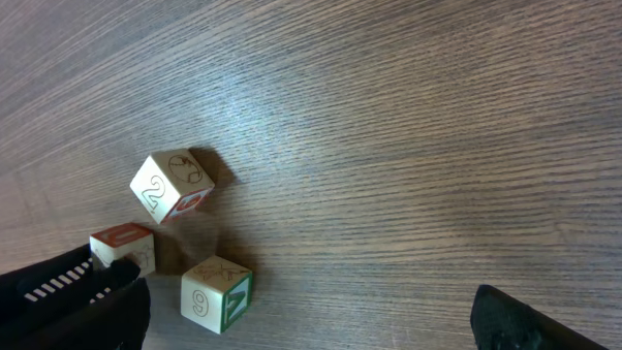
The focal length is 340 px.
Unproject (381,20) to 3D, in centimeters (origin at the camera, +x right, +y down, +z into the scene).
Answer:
(3.1, -6.8, 14.7)

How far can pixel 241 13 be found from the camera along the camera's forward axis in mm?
175

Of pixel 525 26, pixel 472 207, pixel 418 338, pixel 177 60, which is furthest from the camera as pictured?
pixel 177 60

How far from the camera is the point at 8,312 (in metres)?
0.202

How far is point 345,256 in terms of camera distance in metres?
0.179

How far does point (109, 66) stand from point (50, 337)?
0.212 m

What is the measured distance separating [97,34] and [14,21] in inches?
3.78

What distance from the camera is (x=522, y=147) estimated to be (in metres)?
0.135

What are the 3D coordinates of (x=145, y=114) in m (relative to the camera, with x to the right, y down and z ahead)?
(-0.109, -0.040, 0.220)

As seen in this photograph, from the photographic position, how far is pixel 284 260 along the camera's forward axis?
7.75 inches

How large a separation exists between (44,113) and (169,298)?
18.0 centimetres

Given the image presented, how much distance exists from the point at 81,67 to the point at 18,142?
0.121 meters

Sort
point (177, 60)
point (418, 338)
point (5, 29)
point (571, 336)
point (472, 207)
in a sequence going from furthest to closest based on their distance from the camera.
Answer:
point (5, 29) > point (177, 60) > point (418, 338) > point (472, 207) > point (571, 336)

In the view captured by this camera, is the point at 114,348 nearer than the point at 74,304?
Yes

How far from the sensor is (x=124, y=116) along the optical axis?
0.751 feet

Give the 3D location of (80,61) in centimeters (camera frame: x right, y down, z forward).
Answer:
(-16.4, -8.1, 23.6)

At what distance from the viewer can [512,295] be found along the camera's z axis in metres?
0.148

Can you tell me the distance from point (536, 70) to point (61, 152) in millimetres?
322

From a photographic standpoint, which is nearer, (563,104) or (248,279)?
(563,104)

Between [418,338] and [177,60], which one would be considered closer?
[418,338]

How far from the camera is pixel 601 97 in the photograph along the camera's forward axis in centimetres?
12.1

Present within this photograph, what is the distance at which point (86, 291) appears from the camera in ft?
0.644

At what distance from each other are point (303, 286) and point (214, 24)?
156 millimetres
